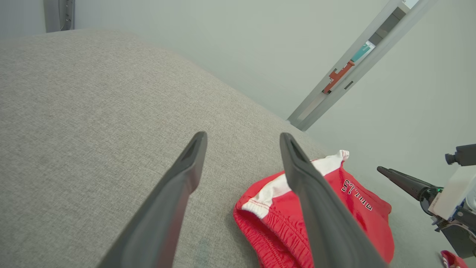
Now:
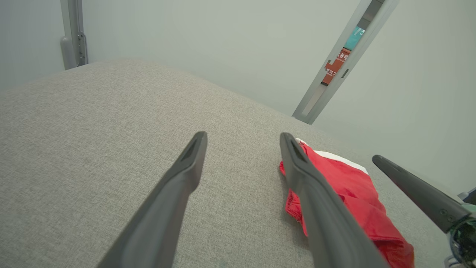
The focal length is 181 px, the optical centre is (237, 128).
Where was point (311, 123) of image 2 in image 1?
[305, 129]
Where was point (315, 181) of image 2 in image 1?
on the gripper
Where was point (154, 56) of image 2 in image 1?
[149, 32]
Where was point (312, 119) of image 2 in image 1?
[307, 125]
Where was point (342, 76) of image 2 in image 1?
[345, 88]
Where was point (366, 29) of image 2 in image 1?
[377, 44]
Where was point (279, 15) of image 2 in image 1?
[293, 11]
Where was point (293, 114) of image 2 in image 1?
[288, 118]
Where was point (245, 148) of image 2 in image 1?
[240, 159]
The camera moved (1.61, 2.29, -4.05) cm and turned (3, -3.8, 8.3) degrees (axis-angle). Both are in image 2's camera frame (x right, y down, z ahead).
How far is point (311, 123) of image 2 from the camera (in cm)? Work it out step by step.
Match in image 1: (305, 129)
Lens distortion: small
Without the rotation = (305, 129) rotated by (-3, 3.8, -8.3) degrees = (319, 128)
Parallax in x = 319 - 311 = 8 px, too small to triangulate
Depth: about 78.7 cm
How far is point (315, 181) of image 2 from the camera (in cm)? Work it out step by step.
Match in image 1: it moves with the camera, so can't triangulate
Depth: about 7.3 cm
